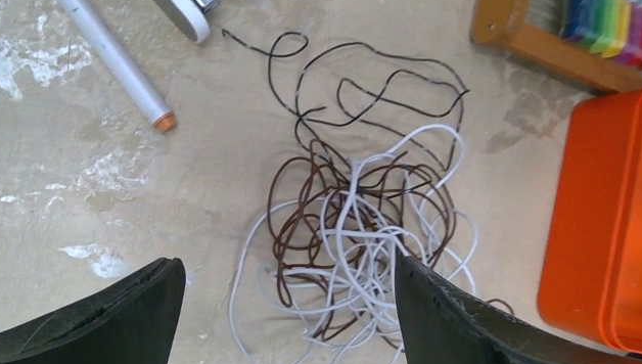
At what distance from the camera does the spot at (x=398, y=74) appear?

0.299 m

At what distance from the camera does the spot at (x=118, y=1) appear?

0.239 m

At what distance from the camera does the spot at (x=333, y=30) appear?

0.283 m

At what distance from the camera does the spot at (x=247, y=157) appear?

0.264 m

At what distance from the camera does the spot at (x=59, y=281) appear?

0.228 m

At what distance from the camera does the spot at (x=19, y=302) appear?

0.222 m

